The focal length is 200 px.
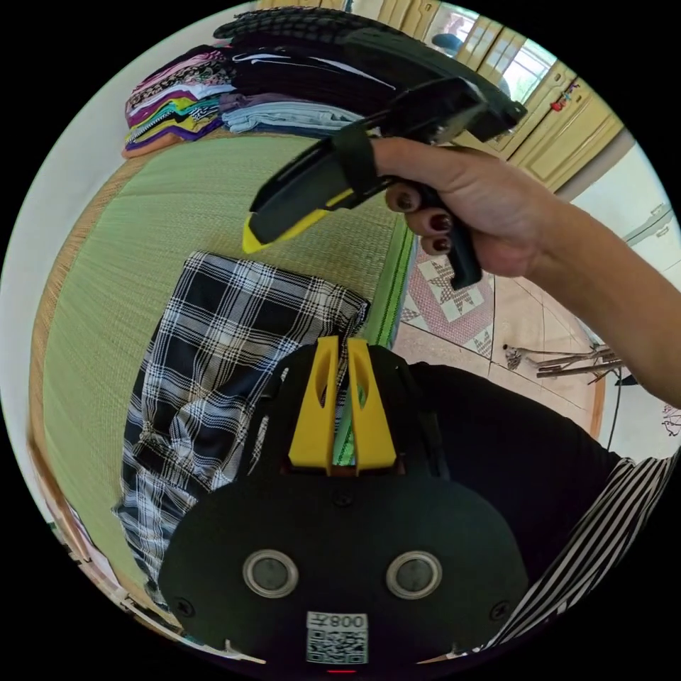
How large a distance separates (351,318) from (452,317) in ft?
3.392

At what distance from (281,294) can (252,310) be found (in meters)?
0.040

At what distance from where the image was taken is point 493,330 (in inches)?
43.36

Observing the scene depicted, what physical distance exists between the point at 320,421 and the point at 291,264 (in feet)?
0.750

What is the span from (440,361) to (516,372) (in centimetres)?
72.6

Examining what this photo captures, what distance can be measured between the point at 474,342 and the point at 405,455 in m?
1.266

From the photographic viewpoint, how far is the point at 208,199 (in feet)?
0.839

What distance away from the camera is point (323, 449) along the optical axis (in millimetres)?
65

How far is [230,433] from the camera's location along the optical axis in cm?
19.0

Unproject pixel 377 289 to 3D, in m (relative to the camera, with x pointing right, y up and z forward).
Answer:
(0.044, 0.078, 0.256)

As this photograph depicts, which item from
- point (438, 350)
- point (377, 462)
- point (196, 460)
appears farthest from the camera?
point (438, 350)

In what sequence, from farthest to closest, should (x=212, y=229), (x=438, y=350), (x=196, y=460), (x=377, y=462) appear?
(x=438, y=350) > (x=212, y=229) > (x=196, y=460) > (x=377, y=462)

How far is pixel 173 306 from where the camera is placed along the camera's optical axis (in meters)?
0.206

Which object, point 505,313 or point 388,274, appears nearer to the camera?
point 388,274

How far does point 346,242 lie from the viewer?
265 millimetres

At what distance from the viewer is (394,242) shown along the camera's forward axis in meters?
0.277

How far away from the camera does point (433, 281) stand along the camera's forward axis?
3.436 feet

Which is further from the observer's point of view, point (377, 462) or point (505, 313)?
point (505, 313)

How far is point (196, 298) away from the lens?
0.213m

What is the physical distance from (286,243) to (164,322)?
7.94 inches

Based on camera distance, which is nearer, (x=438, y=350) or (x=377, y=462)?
(x=377, y=462)

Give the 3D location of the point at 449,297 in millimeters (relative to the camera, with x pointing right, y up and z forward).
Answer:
(620, 295, 1057)

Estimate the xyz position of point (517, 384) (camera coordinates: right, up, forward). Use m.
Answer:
(1.256, -0.265, 1.102)
